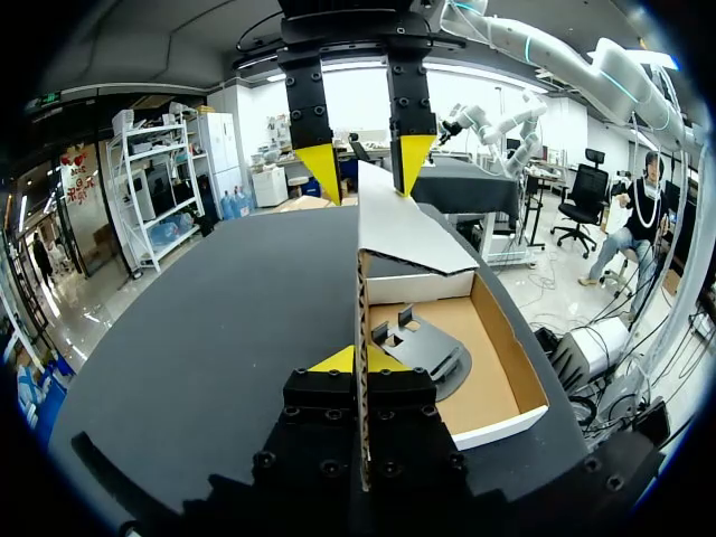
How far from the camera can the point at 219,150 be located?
3.21 meters

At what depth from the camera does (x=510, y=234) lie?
1.50m

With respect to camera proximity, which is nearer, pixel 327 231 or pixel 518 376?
pixel 518 376

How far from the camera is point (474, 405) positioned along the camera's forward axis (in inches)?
6.27

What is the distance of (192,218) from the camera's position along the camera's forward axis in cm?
282.7

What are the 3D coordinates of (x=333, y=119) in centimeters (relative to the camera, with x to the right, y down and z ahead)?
(-53.1, -291.1, 414.4)

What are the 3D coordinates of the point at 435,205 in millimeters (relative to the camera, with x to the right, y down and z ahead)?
(396, -301, 1171)

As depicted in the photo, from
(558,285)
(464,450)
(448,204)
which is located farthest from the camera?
(558,285)

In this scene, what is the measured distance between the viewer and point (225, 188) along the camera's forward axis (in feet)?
11.36

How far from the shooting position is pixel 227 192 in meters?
3.52

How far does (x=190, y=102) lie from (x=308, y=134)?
208.85 inches

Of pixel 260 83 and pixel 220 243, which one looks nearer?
pixel 220 243

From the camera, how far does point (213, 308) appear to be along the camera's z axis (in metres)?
0.31

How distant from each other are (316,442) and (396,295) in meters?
0.24

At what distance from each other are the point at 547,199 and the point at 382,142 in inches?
147.54

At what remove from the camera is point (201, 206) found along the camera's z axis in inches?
117.96

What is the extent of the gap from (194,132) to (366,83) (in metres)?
3.36

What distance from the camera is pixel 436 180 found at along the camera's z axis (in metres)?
1.11

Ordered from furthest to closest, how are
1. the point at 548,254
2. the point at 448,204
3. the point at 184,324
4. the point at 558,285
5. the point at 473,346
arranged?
the point at 548,254
the point at 558,285
the point at 448,204
the point at 184,324
the point at 473,346

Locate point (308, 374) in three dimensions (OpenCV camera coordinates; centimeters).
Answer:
(-2.0, 4.3, 8.3)

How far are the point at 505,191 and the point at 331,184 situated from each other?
1.34 metres

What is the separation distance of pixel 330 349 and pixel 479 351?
157 mm
